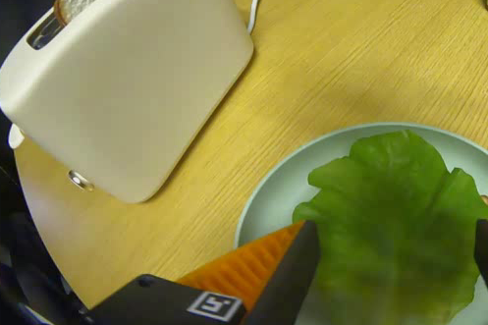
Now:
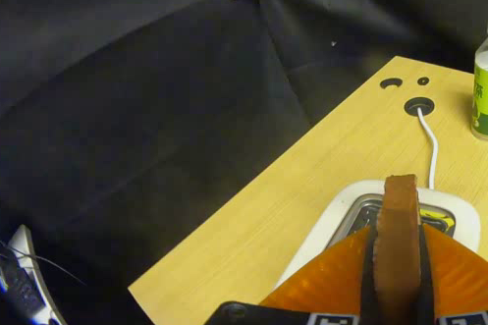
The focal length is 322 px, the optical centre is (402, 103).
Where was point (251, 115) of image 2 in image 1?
out of view
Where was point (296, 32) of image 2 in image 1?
out of view
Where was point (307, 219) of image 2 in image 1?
hidden
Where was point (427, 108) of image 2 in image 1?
out of view
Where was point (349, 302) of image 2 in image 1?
on the gripper
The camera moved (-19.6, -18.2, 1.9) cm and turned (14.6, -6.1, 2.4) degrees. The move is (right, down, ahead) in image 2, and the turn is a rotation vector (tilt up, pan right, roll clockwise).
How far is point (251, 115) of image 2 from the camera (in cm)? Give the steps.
In image 1: out of view, so can't triangulate
Depth by eye ≈ 79.6 cm
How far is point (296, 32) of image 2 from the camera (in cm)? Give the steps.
In image 1: out of view, so can't triangulate
Depth by eye ≈ 81.4 cm
